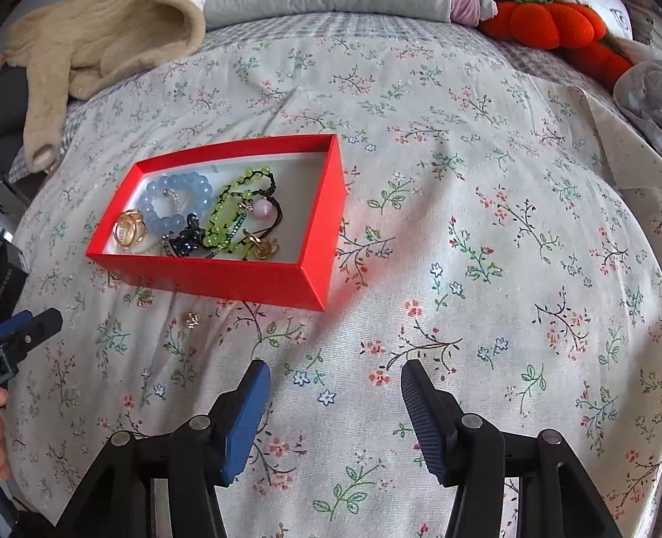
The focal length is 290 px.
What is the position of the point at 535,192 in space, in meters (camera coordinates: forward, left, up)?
(0.202, -0.180, 0.073)

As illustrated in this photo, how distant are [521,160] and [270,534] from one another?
1.160ft

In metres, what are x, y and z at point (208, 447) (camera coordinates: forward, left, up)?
(0.063, 0.035, -0.049)

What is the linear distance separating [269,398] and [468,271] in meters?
0.148

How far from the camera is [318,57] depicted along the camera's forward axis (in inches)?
12.75

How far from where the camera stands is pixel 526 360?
0.143 meters

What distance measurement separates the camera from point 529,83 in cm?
27.6

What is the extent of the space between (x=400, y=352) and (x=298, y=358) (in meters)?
0.059

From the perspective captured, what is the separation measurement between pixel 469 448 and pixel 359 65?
0.415 m

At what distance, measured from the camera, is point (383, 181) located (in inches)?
8.56

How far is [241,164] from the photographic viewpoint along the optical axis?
0.604 feet

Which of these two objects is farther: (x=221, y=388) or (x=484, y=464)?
(x=221, y=388)

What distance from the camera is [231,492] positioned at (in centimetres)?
11.9

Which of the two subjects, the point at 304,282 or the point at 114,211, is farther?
the point at 114,211

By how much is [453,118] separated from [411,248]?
208mm

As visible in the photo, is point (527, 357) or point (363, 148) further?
point (363, 148)

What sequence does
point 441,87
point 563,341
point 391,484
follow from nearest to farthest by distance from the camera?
1. point 391,484
2. point 563,341
3. point 441,87

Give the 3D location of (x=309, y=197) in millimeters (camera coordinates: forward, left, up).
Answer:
(159, 12, 40)

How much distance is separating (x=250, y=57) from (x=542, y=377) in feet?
1.660

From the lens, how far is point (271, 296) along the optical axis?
16.2cm

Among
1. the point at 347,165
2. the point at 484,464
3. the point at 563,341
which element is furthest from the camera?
the point at 347,165

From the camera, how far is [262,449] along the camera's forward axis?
135 millimetres

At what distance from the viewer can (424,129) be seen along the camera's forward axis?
0.246m
